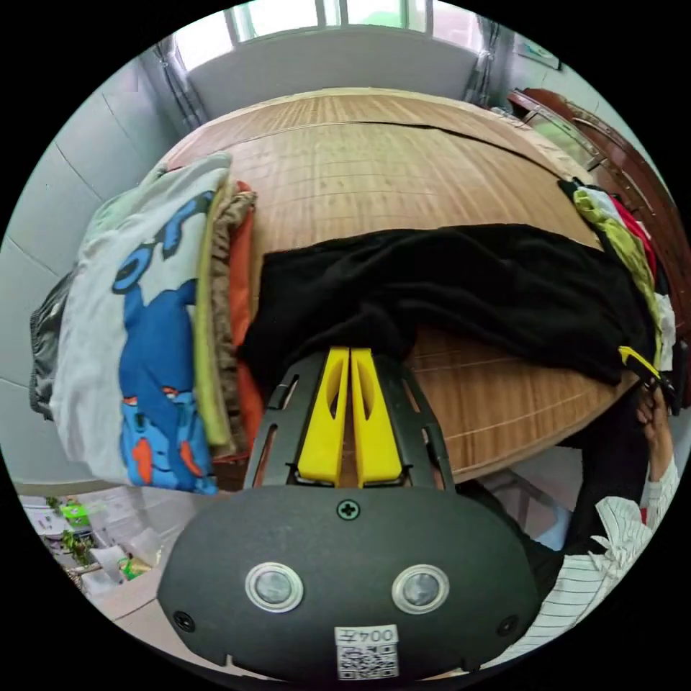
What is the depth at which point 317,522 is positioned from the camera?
0.041 metres

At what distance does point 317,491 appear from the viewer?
0.047 m

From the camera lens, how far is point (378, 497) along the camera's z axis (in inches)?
1.82
